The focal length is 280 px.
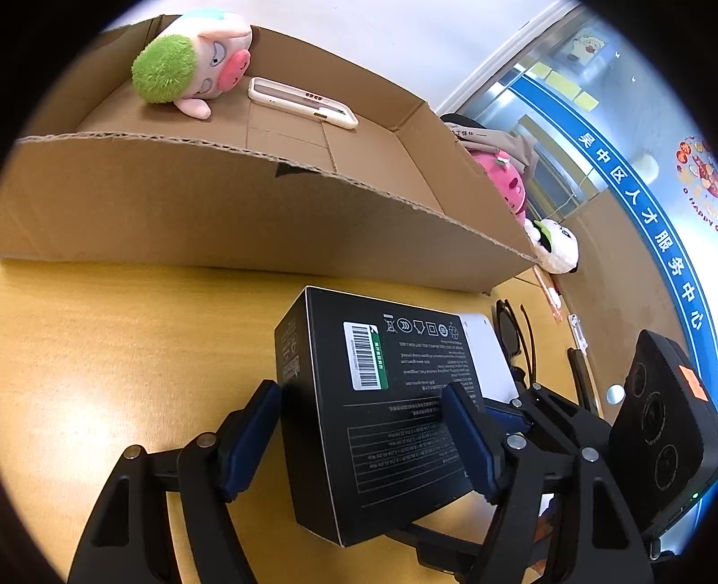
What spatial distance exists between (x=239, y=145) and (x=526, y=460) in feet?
0.854

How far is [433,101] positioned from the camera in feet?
2.650

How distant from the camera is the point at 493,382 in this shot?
18.1 cm

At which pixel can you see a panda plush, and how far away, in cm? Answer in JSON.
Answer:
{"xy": [554, 245], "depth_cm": 53.4}

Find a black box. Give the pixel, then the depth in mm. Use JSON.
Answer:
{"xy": [385, 404], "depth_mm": 107}

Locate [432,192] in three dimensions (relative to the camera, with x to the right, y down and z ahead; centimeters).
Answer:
(9.9, -16.5, 35.2)

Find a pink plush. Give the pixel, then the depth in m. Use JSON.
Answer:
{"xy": [507, 179], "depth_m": 0.448}

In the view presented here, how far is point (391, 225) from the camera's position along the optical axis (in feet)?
0.406

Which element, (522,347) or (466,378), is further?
(522,347)

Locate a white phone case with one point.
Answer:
(300, 101)

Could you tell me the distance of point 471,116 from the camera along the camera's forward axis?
2.780 ft

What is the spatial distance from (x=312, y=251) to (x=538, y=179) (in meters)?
0.926

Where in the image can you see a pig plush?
(193, 62)

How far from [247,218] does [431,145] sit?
0.363 metres

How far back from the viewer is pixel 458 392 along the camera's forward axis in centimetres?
10.3

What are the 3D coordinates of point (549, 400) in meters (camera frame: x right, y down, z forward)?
(0.129, 0.060, 0.149)

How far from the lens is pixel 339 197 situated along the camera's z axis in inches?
3.81

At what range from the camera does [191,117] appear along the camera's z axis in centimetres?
16.0

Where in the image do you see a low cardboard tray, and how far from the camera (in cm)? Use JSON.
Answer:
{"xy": [224, 210], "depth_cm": 8.8}

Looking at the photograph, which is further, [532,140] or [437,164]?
[532,140]

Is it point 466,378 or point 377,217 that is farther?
point 466,378

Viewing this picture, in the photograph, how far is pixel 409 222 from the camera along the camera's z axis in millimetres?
123
